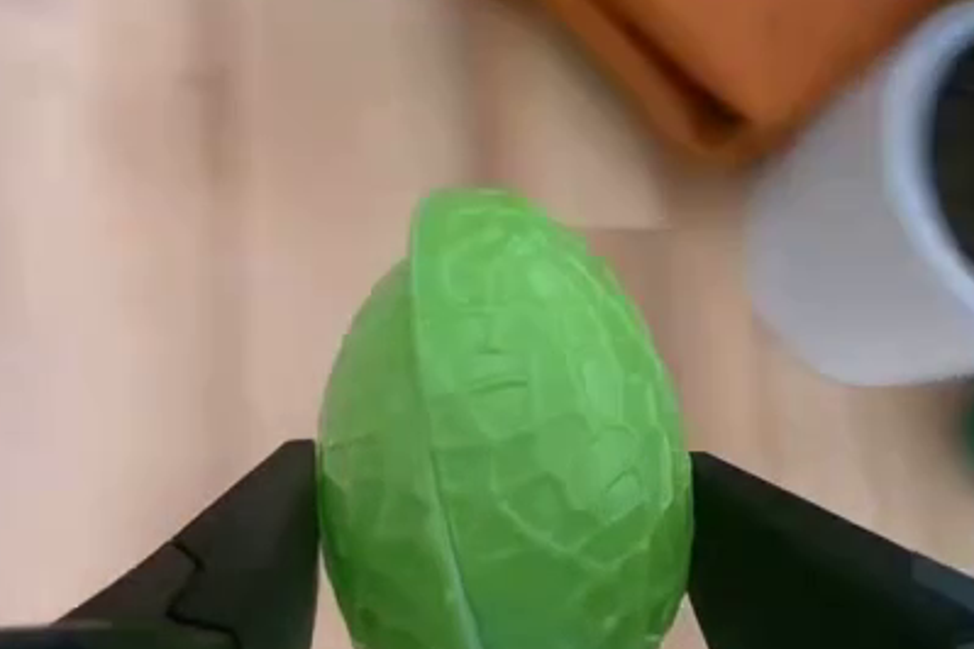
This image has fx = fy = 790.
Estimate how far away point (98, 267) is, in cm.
22.2
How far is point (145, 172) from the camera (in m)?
0.229
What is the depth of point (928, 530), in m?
0.253
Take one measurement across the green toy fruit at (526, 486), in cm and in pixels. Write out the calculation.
Real size ≈ 4.6 cm
Opposite edges: (318, 486), (692, 486)
Size in the image = 692 - 318 = 374 px
